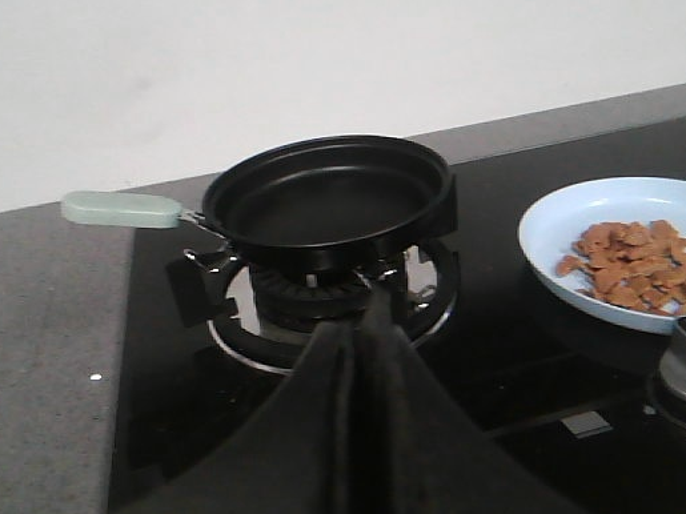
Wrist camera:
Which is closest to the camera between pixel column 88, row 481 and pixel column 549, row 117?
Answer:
pixel column 88, row 481
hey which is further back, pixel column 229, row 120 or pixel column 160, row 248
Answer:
pixel column 229, row 120
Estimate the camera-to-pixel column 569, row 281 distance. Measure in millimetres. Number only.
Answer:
444
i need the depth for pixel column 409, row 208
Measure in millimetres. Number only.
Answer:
443
